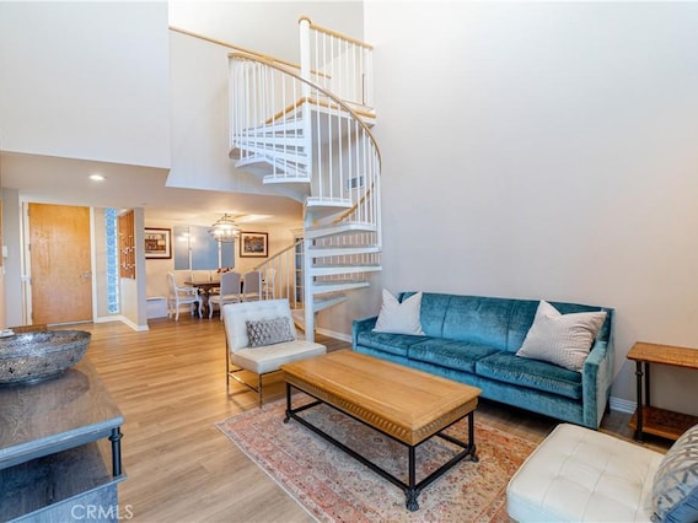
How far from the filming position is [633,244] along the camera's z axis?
107 inches

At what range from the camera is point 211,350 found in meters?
4.84

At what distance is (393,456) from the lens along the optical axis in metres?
2.22

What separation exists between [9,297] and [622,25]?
7349 millimetres

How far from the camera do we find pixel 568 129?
2998 millimetres

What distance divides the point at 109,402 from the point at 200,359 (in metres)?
3.35

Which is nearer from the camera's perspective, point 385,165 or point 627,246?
point 627,246

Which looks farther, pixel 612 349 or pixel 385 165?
pixel 385 165

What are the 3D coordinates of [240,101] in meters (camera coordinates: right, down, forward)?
(-1.20, -1.77, 4.01)

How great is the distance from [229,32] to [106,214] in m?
4.31

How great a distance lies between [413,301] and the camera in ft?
12.5

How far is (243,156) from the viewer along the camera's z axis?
4.21m

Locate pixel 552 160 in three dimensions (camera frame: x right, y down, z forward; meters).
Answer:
(1.75, -0.87, 3.10)

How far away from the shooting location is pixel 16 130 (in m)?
2.93

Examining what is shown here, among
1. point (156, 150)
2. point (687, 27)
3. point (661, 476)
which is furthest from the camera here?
point (156, 150)

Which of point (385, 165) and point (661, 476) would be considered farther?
point (385, 165)

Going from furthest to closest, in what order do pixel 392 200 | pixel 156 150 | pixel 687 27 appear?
pixel 392 200, pixel 156 150, pixel 687 27

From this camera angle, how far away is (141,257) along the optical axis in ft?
20.4

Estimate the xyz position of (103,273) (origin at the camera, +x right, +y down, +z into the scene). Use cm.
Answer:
(-491, 23, 732)

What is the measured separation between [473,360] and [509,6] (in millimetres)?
3215

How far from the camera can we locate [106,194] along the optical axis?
5.00 metres

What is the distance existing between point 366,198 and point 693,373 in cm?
323

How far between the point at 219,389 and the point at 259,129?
2.64 meters
